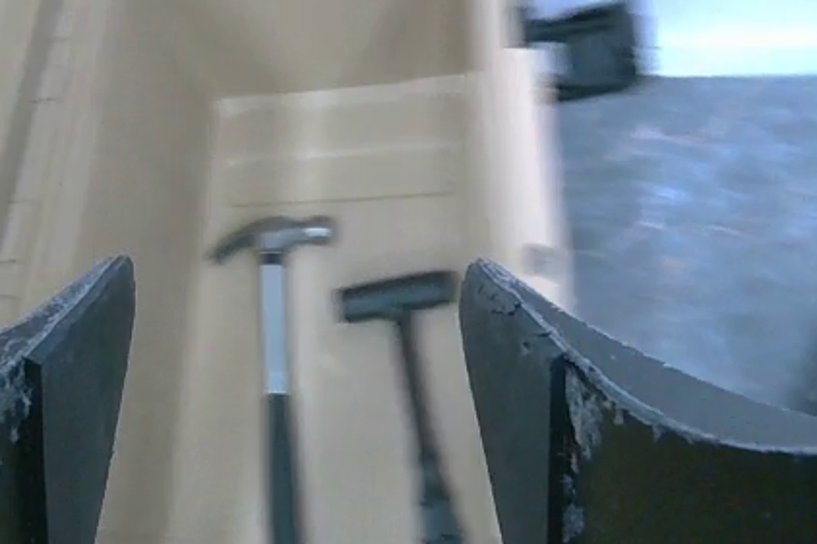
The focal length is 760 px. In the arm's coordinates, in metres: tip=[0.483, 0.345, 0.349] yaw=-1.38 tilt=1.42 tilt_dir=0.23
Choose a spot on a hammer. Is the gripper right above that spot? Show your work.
Hammer: pixel (272, 399)
Spot straight below the gripper: (448, 505)
Error right in the picture ≈ -0.101 m
Error up in the picture ≈ 0.064 m
Picture right, in the arm's axes = (cos(yaw), sin(yaw)) = (cos(-1.38), sin(-1.38)) = (0.190, -0.982)
Picture up, in the arm's axes = (-sin(yaw), cos(yaw)) = (0.982, 0.190)
Move = error right × picture right + error up × picture up = -0.101 × (0.190, -0.982) + 0.064 × (0.982, 0.190) = (0.044, 0.111) m
Goal = tip + move = (0.483, 0.345) + (0.044, 0.111) = (0.527, 0.456) m
Distance to move = √(0.044² + 0.111²) = 0.119 m
Lined up (within 0.02 m)? 0.119 ≥ 0.02, so no
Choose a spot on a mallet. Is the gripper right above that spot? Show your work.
Mallet: pixel (417, 403)
Spot straight below the gripper: (448, 505)
Error right in the picture ≈ -0.012 m
Error up in the picture ≈ 0.055 m
Picture right, in the arm's axes = (cos(yaw), sin(yaw)) = (cos(-1.38), sin(-1.38)) = (0.190, -0.982)
Picture up, in the arm's axes = (-sin(yaw), cos(yaw)) = (0.982, 0.190)
Move = error right × picture right + error up × picture up = -0.012 × (0.190, -0.982) + 0.055 × (0.982, 0.190) = (0.052, 0.022) m
Goal = tip + move = (0.483, 0.345) + (0.052, 0.022) = (0.535, 0.367) m
Distance to move = √(0.052² + 0.022²) = 0.056 m
Lined up (within 0.02 m)? 0.056 ≥ 0.02, so no
